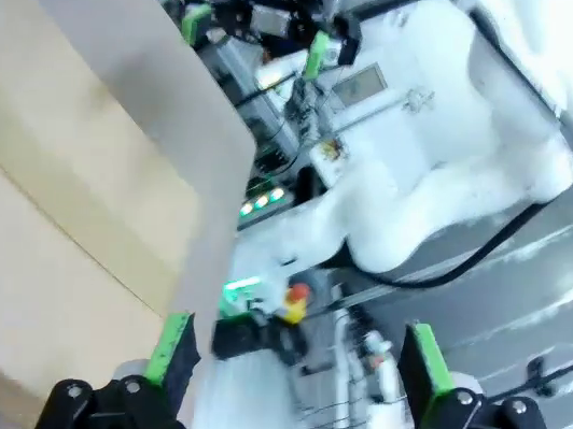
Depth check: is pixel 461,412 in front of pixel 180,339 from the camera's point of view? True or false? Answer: True
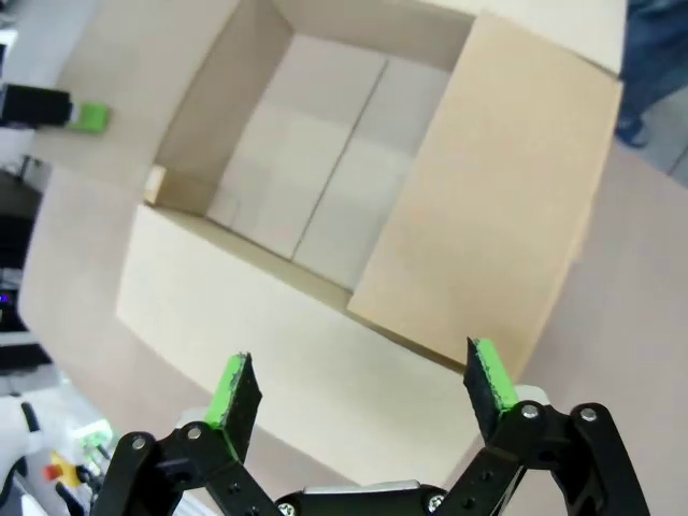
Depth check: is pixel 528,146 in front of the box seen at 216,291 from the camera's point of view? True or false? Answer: True
